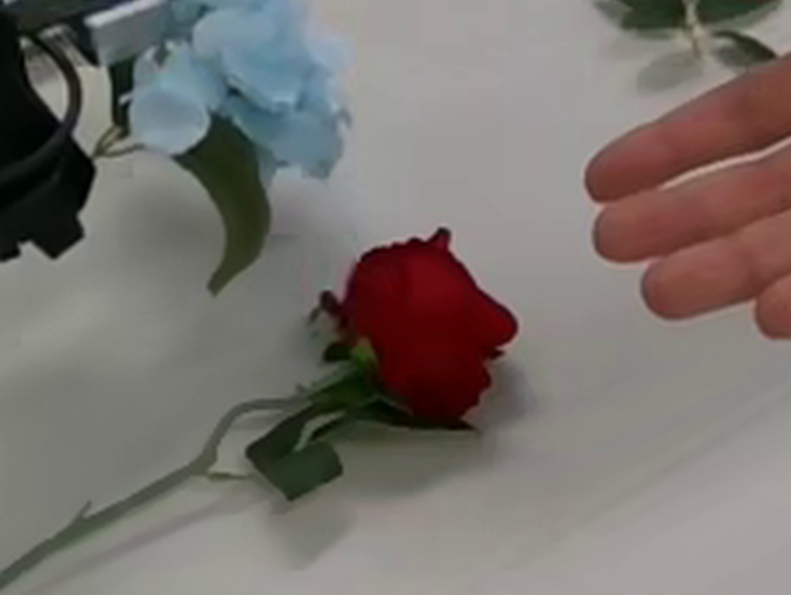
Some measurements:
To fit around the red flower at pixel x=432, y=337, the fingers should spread 5.4 centimeters.
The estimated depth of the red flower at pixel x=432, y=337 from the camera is 58.0 centimeters.
